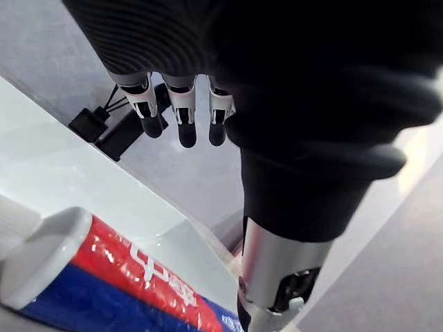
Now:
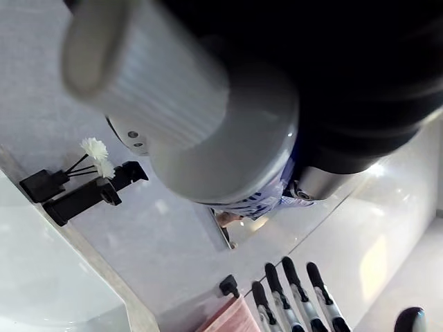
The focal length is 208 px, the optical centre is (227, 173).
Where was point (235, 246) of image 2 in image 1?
hidden
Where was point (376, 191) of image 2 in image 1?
hidden
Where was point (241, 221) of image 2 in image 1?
hidden
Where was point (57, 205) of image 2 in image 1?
[106, 142]
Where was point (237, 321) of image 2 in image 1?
hidden
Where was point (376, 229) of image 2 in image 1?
hidden
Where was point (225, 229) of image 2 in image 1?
hidden
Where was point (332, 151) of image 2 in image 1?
on the gripper
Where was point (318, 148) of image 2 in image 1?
on the gripper
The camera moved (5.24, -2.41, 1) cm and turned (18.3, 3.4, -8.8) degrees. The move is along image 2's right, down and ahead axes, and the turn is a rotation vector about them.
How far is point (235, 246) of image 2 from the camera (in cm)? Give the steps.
In image 1: hidden, so can't triangulate
Depth by eye ≈ 61.4 cm
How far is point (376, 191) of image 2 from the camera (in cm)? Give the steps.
In image 1: hidden, so can't triangulate
Depth by eye ≈ 93.3 cm
